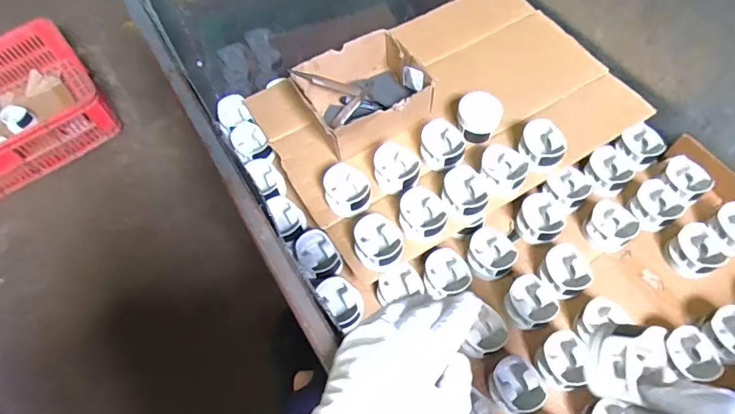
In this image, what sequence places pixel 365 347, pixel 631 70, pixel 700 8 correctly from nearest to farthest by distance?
1. pixel 365 347
2. pixel 700 8
3. pixel 631 70

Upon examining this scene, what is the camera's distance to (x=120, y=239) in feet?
3.88

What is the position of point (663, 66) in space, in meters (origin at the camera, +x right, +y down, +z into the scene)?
(0.521, -0.245, 0.815)

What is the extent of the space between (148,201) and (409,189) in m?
0.82

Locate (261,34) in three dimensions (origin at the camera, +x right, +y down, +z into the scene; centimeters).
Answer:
(-30.2, -49.4, 135.3)

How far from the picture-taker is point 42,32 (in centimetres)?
145.5

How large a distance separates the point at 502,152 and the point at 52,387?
1.04 metres

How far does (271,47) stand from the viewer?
136.7 centimetres

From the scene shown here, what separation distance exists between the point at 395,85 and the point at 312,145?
18.6 centimetres

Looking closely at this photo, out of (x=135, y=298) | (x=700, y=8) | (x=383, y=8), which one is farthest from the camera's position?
(x=383, y=8)

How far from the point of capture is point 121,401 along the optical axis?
1.01 metres

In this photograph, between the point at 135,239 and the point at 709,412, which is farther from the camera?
the point at 135,239

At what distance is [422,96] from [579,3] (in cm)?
38.4

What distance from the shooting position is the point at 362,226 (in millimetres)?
729

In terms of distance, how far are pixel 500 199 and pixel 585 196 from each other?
6.29 inches

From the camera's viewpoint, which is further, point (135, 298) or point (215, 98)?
point (135, 298)

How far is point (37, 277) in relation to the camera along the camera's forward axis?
112.1 centimetres

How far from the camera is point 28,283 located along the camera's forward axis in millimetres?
1108

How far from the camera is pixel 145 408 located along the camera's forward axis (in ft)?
3.34

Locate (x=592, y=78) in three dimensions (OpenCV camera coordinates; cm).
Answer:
(43.7, -24.7, 90.0)

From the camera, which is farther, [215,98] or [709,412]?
[215,98]

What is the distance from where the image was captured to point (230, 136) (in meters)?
0.89

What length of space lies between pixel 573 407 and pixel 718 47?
596 millimetres
